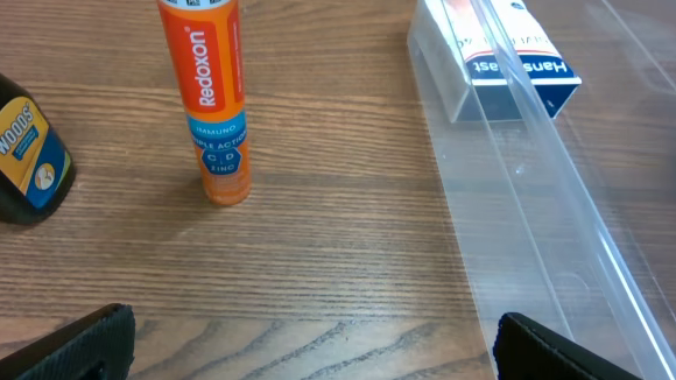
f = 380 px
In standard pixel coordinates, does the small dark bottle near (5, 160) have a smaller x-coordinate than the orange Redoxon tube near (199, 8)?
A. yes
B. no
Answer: A. yes
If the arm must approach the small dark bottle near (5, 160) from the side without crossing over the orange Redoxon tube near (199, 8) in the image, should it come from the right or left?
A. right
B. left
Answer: B. left
